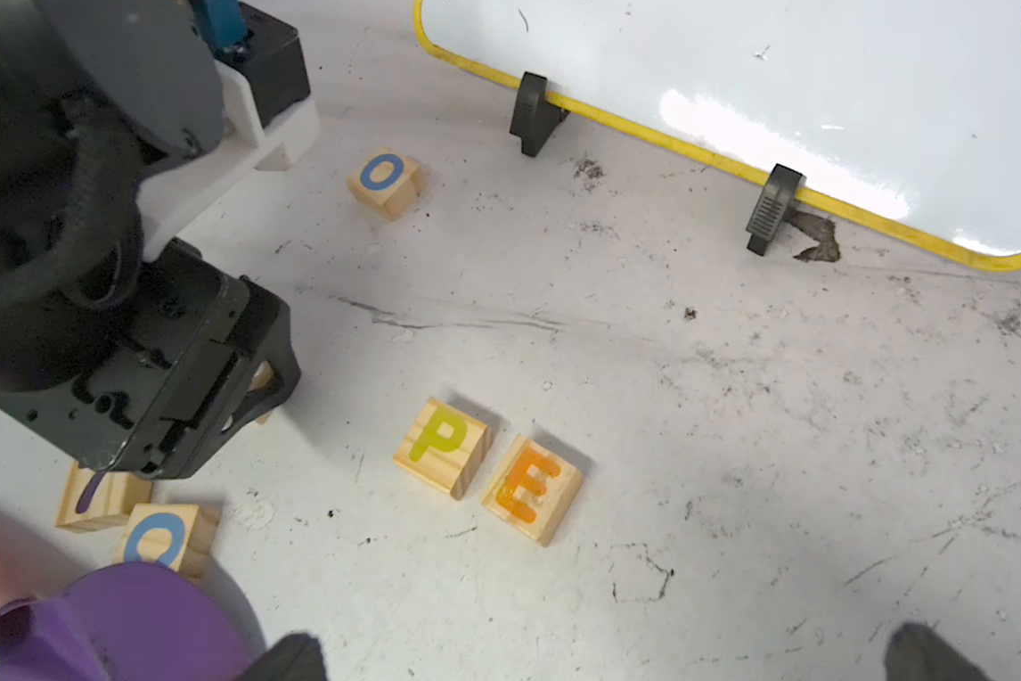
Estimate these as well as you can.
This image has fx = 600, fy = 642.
Turn this picture upside down. Is the purple trowel then on the left or right of the block at x=443, y=449?
Answer:
right
Seen by the camera, which item is not farther right, the block at x=443, y=449 or the purple trowel?
Answer:
the purple trowel
If you rotated this photo by 180 degrees, would the purple trowel be the higher of the two, compared with the block at x=443, y=449?
Answer:
yes
